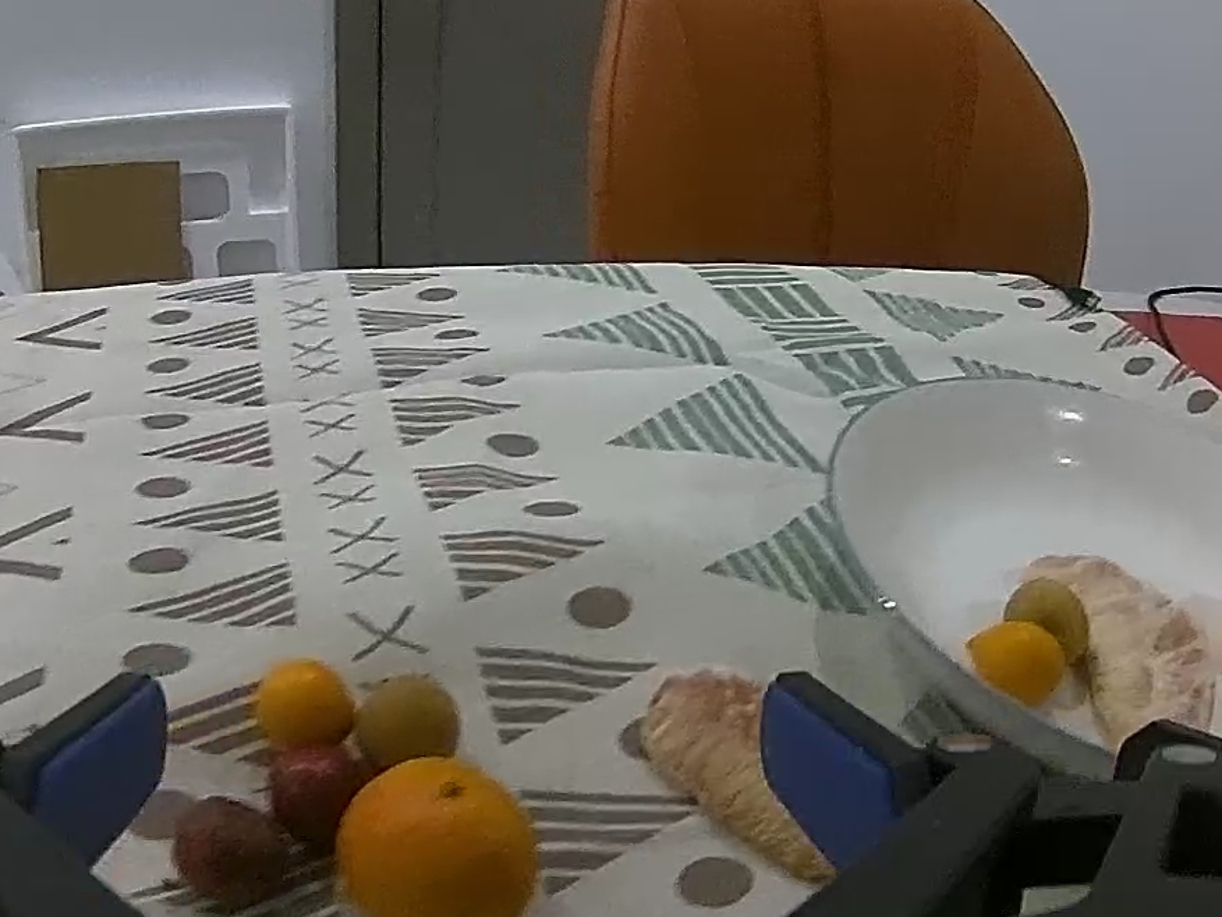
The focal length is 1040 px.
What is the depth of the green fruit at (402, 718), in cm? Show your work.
Physical size ≈ 2.5 cm
Edge pixels: (355, 728), (458, 708)
Size in pixels = √((458 − 355)² + (728 − 708)²) = 105 px
Distance = focal length × physical size / size in pixels = 1040 × 2.5 / 105 = 24.8 cm
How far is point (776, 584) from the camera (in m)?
0.30
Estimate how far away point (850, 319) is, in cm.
48.1
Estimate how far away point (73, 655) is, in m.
0.26
